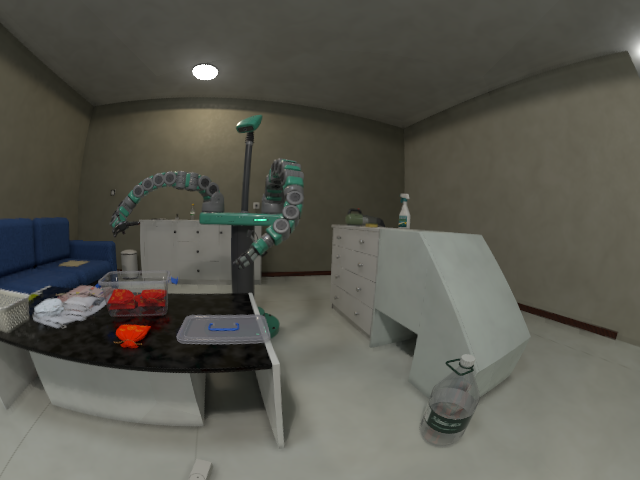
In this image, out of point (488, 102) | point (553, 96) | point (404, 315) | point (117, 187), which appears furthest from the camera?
point (117, 187)

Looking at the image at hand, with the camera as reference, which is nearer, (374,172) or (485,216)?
(485,216)

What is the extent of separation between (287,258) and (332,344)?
6.854 ft

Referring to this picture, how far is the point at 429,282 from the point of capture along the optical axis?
3.379 ft

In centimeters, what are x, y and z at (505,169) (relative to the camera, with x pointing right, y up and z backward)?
(215.8, 82.0, -215.2)

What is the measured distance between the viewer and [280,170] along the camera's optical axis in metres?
1.154

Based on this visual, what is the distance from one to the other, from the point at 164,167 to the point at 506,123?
448.3cm

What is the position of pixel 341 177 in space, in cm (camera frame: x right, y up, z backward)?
(33.5, 97.3, -367.2)

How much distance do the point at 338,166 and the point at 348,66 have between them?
1.613 m

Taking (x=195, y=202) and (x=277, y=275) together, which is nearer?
(x=195, y=202)

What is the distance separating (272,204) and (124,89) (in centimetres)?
311.5

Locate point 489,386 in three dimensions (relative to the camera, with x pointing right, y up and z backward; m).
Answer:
(0.855, -0.739, -0.849)

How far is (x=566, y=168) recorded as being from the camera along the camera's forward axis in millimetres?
1403

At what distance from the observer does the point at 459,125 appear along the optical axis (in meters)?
2.752

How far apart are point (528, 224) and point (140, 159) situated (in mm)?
4969

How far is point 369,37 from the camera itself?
171.5cm

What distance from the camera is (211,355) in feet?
2.031

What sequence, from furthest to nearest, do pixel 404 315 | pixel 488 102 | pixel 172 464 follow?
pixel 488 102 → pixel 404 315 → pixel 172 464

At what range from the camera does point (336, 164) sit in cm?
362.7

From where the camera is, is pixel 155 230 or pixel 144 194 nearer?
pixel 144 194

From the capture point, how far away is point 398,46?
1786mm

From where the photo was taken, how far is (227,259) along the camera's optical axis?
110.57 inches

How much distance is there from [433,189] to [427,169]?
0.364m
